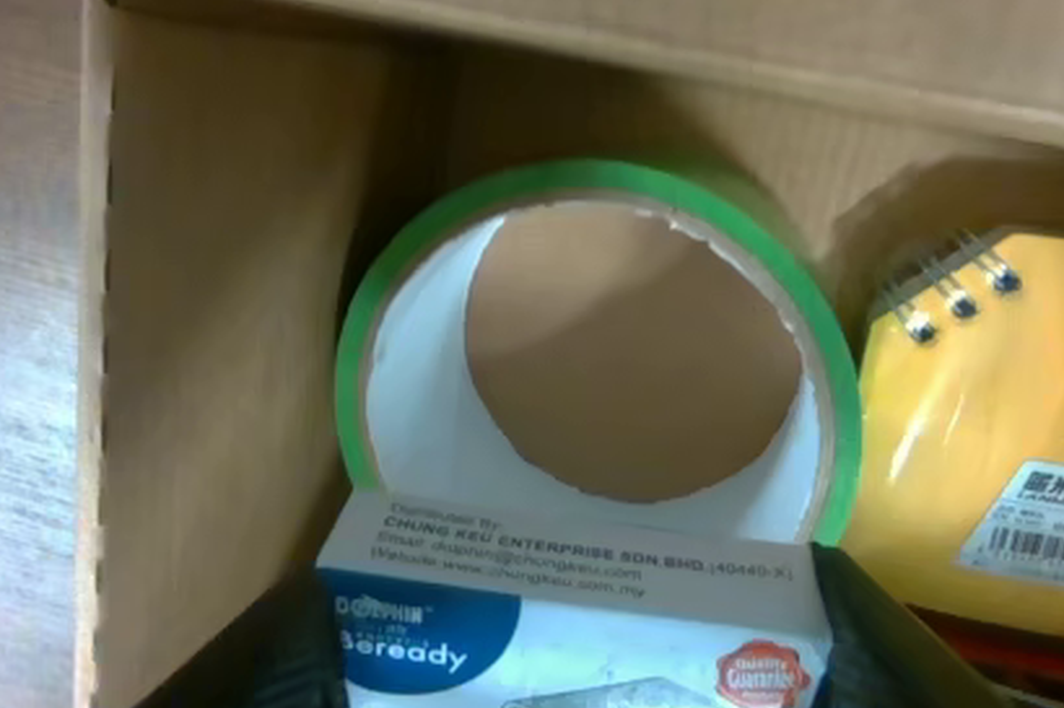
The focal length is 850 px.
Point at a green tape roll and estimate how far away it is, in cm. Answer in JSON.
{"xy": [421, 444], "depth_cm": 16.4}
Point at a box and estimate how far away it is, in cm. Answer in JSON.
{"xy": [496, 602], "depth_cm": 8.2}
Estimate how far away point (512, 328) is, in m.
0.185
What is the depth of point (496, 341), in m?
0.187
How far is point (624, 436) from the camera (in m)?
0.185
